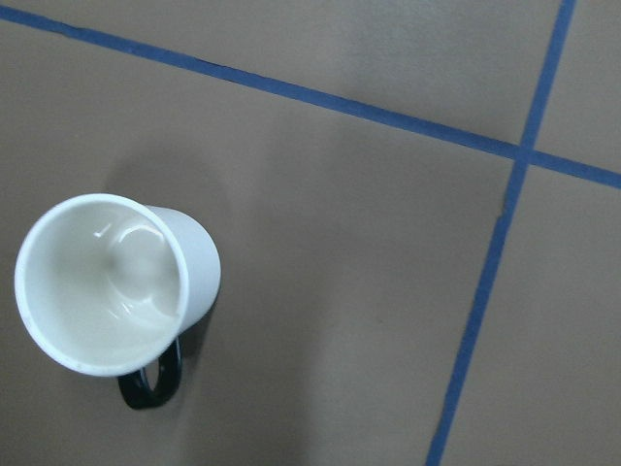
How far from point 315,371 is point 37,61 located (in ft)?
0.966

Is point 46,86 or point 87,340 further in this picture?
point 46,86

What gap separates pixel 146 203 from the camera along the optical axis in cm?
31.4

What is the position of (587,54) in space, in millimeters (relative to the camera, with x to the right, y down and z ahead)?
(182, -116, 294)

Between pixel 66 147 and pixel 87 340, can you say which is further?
pixel 66 147

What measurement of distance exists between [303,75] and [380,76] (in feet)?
0.173

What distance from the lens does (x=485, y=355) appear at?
11.77 inches

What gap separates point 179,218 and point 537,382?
0.256 m

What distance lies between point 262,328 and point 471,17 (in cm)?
25.2

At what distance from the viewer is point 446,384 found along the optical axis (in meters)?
0.300

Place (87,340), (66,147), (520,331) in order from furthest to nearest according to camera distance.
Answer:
1. (66,147)
2. (520,331)
3. (87,340)

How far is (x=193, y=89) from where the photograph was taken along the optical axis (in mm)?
312

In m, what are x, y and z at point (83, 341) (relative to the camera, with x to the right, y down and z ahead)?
(-0.127, 0.061, 0.251)

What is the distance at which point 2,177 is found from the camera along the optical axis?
1.052 feet

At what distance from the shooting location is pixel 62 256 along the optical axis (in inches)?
10.12

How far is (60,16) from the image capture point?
31.8cm

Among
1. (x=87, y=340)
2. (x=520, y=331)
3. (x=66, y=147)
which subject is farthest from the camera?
(x=66, y=147)

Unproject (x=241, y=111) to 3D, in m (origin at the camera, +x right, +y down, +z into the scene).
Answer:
(-0.049, -0.083, 0.310)

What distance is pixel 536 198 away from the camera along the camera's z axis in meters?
0.297

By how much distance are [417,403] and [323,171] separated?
0.169 m

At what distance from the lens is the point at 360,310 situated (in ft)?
0.998

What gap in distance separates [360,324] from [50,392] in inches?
8.85
